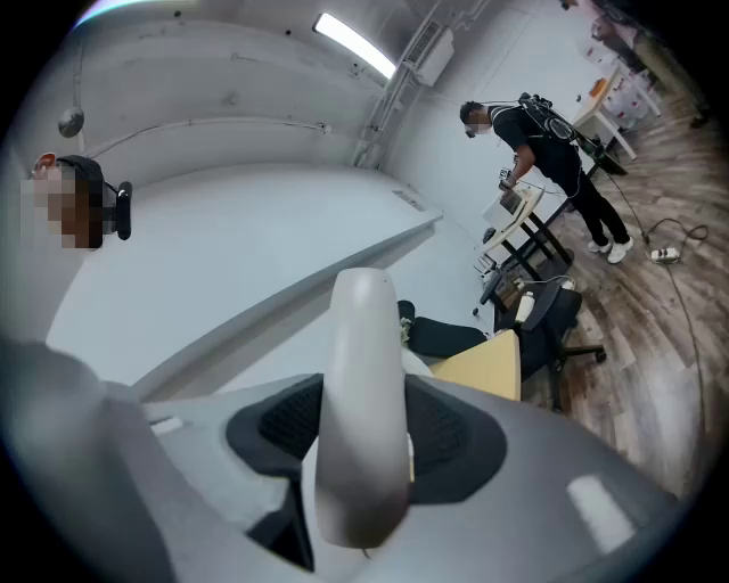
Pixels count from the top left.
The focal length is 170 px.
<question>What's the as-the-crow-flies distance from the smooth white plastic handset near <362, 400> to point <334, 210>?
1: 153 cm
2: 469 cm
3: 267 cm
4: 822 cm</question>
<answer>1</answer>
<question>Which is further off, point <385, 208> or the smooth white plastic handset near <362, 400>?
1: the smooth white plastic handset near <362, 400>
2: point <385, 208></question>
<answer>2</answer>
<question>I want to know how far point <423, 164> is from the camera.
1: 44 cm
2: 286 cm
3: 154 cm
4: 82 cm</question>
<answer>2</answer>
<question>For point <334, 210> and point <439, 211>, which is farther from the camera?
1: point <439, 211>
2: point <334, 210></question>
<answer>1</answer>
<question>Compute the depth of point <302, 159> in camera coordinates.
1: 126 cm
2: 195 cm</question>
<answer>2</answer>
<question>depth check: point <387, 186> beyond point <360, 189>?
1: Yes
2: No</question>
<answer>1</answer>
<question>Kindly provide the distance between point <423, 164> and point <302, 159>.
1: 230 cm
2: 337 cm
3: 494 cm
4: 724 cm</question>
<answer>1</answer>
